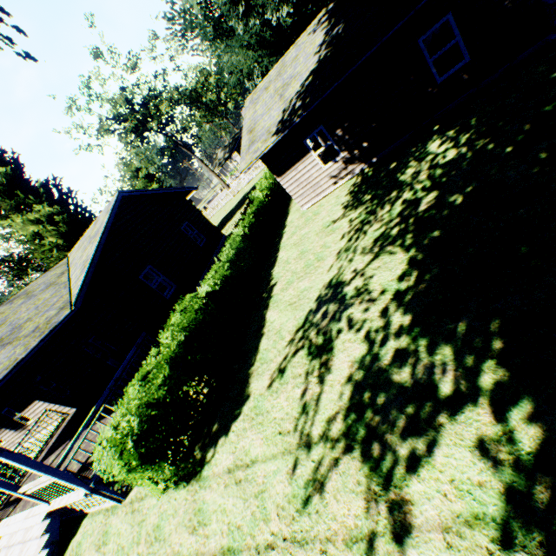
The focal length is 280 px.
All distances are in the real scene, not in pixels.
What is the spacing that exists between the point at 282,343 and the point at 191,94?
40.3 m

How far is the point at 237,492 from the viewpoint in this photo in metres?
5.41

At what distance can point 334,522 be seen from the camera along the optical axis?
12.9 ft

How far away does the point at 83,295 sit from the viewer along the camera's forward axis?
9.43m

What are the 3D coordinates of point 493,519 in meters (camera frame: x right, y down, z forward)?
(2.26, 2.54, 2.92)

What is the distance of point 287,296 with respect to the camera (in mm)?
9367

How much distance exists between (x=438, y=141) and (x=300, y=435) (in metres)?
10.0

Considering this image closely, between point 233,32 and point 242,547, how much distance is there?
29.9 meters

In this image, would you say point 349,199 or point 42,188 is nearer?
point 349,199

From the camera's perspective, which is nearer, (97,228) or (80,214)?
(97,228)

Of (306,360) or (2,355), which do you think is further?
(2,355)

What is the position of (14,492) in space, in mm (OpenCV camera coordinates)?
(-7639, 6205, 8055)

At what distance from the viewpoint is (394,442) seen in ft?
13.4

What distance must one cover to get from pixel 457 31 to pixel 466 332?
10359 mm

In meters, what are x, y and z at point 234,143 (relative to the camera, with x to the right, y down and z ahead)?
(-7.96, -24.35, 50.44)

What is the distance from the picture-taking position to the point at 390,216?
8.30 metres

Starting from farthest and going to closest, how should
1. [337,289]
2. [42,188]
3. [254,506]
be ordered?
[42,188], [337,289], [254,506]

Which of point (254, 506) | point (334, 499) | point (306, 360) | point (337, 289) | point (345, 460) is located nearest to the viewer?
point (334, 499)

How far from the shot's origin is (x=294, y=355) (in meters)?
7.00

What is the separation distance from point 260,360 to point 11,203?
82.9 ft

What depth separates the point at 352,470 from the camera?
4.22m

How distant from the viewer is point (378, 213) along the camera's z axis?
8.95m

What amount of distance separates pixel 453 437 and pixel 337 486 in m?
1.85
